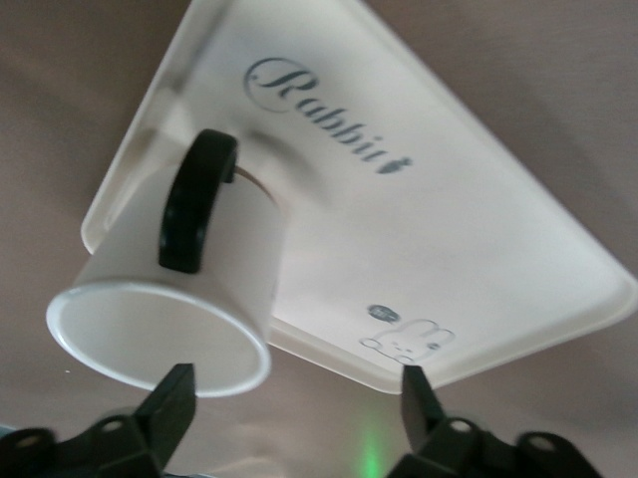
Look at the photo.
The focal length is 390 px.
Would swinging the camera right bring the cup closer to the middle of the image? no
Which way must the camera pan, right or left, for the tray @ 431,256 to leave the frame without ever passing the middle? left
